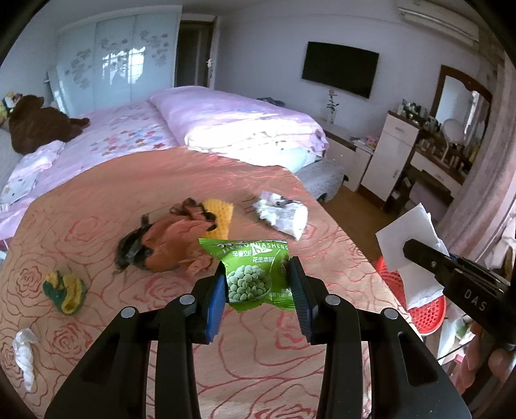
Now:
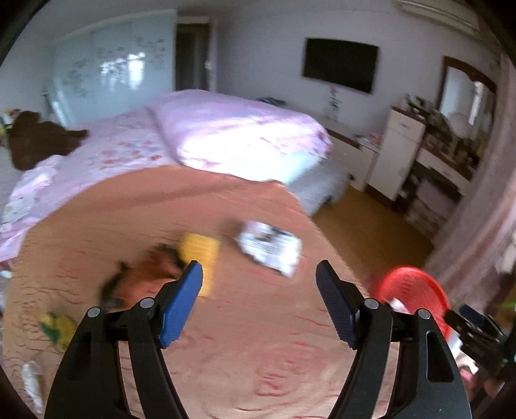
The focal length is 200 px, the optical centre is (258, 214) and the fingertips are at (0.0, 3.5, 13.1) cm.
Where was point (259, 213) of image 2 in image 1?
[268, 189]
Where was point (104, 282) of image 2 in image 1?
[120, 242]
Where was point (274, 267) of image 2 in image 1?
[287, 232]
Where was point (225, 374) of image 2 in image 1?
[244, 326]
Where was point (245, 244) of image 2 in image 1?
[258, 210]
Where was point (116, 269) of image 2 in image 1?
[136, 226]
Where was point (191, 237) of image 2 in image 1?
[210, 201]
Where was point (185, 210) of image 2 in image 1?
[198, 184]
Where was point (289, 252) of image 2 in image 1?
[300, 217]
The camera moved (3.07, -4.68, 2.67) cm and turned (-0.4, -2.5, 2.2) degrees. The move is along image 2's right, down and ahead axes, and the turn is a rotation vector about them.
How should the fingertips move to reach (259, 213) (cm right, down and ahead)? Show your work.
Match in image 1: (268, 189)
Lens distortion: small
Corrected for the turn = (268, 189) rotated by (0.4, 2.5, -2.2) degrees = (276, 187)
Parallax in y = 187 - 213 = -26 px
Pixels from centre = 187 - 214 = -27 px
Depth = (focal length * move down - pixels from centre * move ahead) / parallax = (200 * (-4.68) - (-27) * 2.67) / (-26) = (-936 - (-72.09)) / (-26) = -863.91 / (-26) = 33.2 cm
Right of the camera = (x - centre x) * depth / focal length = (259 - 258) * 33.2 / 200 = 0.2 cm
Down from the camera = (y - centre y) * depth / focal length = (213 - 214) * 33.2 / 200 = -0.2 cm
Offset = (right, down, depth) - fingertips = (0.2, -0.2, 33.2) - (0.0, 3.5, 13.1) = (0.2, -3.7, 20.1) cm
Between the fingers? no
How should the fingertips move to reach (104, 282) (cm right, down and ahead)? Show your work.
Match in image 1: (120, 242)
Lens distortion: too large to triangulate
Depth: about 19.1 cm
Right of the camera: about -20.2 cm
Down from the camera: about 8.9 cm
Offset = (right, down, depth) - fingertips = (-20.2, 8.9, 19.1) - (0.0, 3.5, 13.1) = (-20.2, 5.4, 6.0) cm
Between the fingers? no
